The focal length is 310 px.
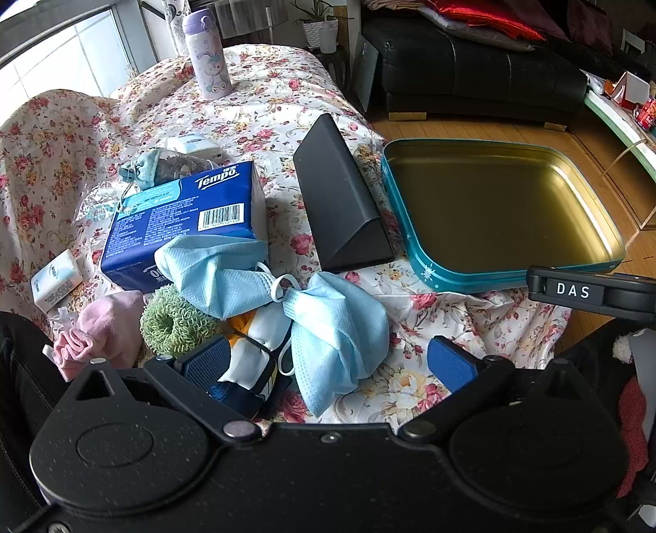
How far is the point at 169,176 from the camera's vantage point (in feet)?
0.877

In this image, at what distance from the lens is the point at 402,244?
269 millimetres

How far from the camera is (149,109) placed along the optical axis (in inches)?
19.79

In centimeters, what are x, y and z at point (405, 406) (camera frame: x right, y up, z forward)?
(5.3, -9.8, 19.6)

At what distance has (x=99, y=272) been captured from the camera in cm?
28.0

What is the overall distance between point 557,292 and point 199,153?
372 millimetres

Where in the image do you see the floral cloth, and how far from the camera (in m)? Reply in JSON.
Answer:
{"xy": [254, 123], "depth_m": 0.404}

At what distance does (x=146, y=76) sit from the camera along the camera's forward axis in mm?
561

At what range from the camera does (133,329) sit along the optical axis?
19.0 centimetres

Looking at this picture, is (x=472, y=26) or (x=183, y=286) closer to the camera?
(x=183, y=286)

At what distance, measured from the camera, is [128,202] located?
0.825 feet

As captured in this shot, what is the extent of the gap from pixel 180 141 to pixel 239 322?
0.898 ft

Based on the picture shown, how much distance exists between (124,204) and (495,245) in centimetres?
37.7

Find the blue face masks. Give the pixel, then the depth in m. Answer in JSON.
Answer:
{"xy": [324, 324], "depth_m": 0.175}

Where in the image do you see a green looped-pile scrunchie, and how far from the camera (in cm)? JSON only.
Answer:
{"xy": [174, 324], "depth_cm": 16.8}

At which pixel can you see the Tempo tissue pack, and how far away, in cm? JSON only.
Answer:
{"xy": [185, 217], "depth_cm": 22.6}

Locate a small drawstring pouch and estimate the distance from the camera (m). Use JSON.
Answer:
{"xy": [164, 166], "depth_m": 0.263}

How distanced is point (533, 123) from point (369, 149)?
1211mm

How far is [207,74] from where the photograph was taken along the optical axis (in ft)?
1.424

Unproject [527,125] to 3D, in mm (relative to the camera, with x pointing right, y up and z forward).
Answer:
(865, 622, 1030)

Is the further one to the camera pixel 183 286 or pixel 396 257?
pixel 396 257

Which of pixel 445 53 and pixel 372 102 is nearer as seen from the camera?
pixel 445 53

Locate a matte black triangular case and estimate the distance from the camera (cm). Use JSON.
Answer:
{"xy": [340, 205], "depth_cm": 23.7}
